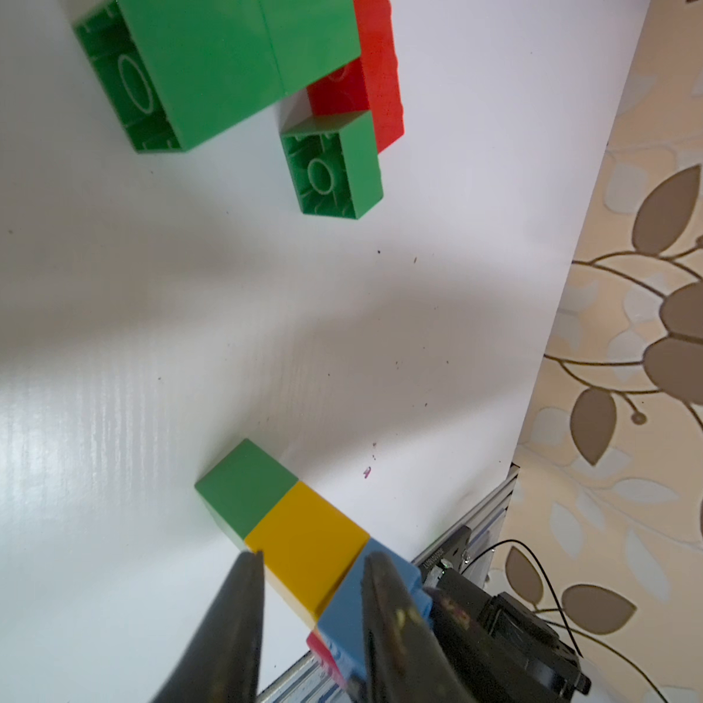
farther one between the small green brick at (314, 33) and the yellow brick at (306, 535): the yellow brick
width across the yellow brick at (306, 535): 0.04 m
